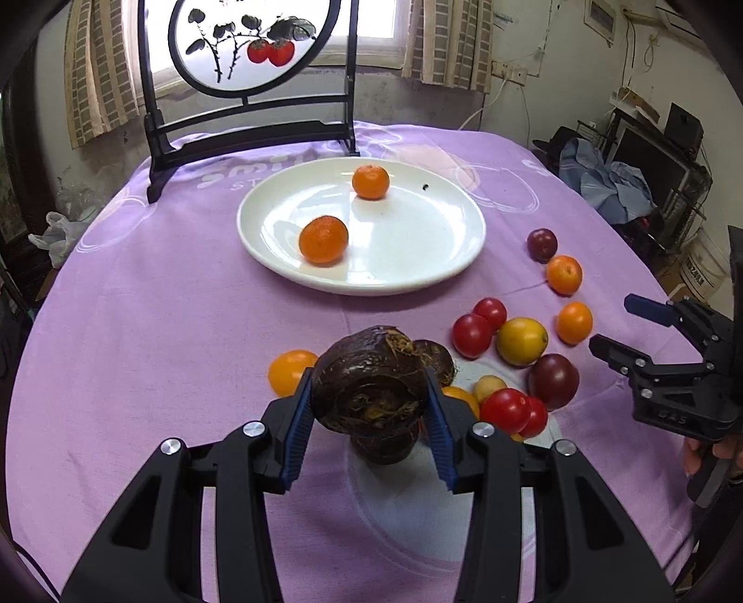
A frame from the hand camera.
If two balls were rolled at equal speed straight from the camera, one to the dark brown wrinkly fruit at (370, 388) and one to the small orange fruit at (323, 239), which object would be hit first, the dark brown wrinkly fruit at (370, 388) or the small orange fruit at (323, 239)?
The dark brown wrinkly fruit.
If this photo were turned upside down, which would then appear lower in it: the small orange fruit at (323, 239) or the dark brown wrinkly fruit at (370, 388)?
The small orange fruit.
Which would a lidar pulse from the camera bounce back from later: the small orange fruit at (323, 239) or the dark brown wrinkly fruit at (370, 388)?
The small orange fruit.
